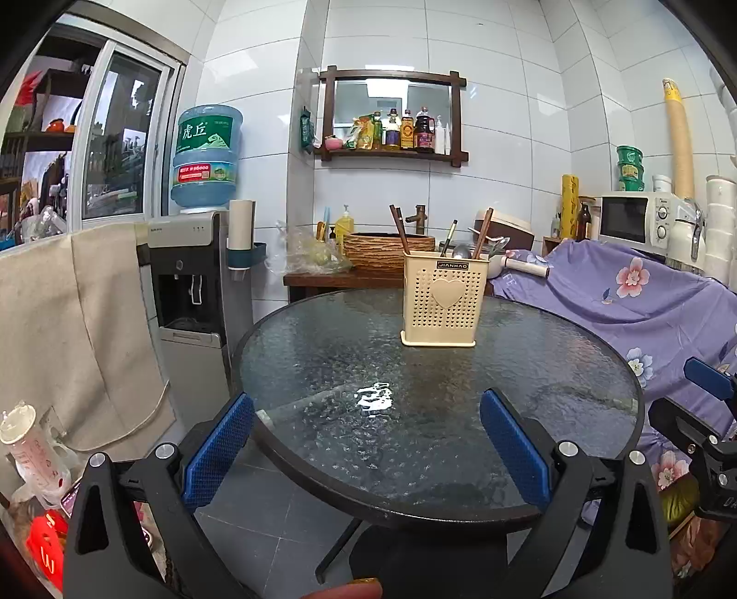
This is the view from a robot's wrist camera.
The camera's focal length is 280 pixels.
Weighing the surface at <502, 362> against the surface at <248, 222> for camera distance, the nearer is the surface at <502, 362>.
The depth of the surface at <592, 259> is 36 inches.
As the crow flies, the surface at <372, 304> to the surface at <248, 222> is 20 inches.
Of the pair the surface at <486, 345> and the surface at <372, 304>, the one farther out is the surface at <372, 304>.
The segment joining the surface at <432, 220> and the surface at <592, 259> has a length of 32 inches.
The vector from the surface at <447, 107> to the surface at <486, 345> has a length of 53 inches.
